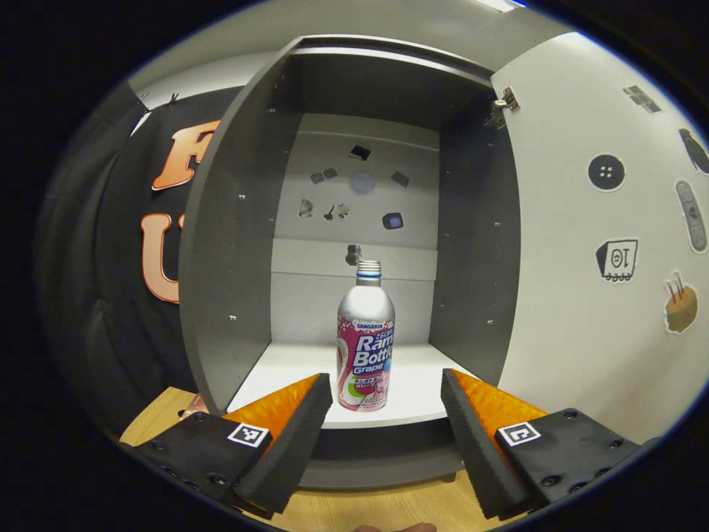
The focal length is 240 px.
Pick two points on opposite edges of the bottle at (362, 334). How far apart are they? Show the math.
Actual size: about 6.0 cm
Opposite edges: (337, 334), (394, 336)
Size in pixels = sqrt((394 - 337)^2 + (336 - 334)^2) = 57 px
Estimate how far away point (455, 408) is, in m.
0.101
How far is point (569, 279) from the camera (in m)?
0.174
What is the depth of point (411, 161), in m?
0.494
